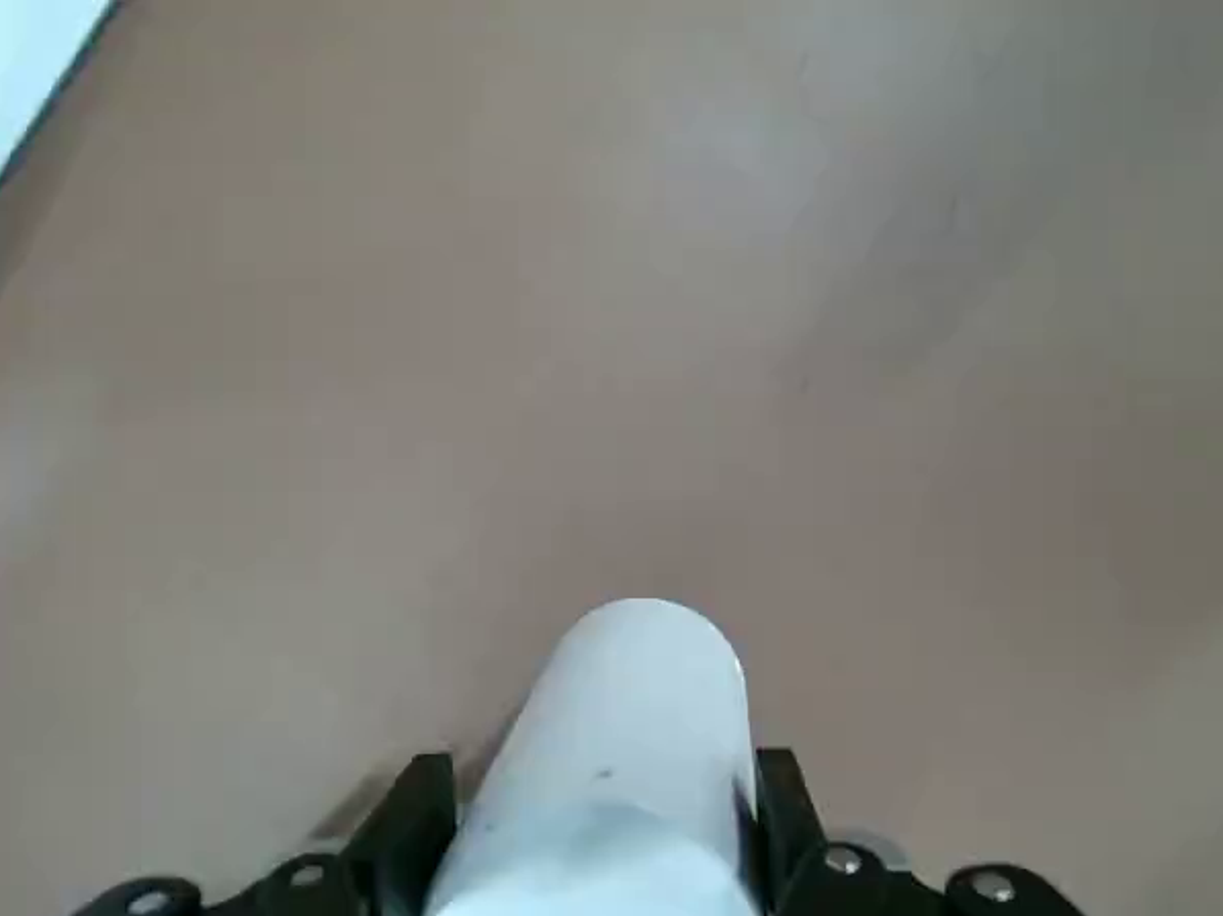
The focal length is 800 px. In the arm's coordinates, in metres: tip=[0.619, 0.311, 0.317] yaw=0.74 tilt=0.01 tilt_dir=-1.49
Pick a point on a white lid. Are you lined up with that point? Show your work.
White lid: pixel (619, 779)
Going straight down, the gripper lands at: (608, 773)
Gap right in the image ≈ 0.004 m
Gap up in the image ≈ 0.016 m
Image right, in the arm's axes = (cos(yaw), sin(yaw)) = (cos(0.74), sin(0.74)) = (0.738, 0.674)
Image up, in the arm's axes = (-sin(yaw), cos(yaw)) = (-0.674, 0.738)
Move = gap right × image right + gap up × image up = 0.004 × (0.738, 0.674) + 0.016 × (-0.674, 0.738) = (-0.008, 0.015) m
Target = tip + move = (0.619, 0.311) + (-0.008, 0.015) = (0.611, 0.326) m
Length of the move = √((-0.008)² + 0.015²) = 0.017 m
Lined up (within 0.02 m)? 0.017 < 0.02, so yes
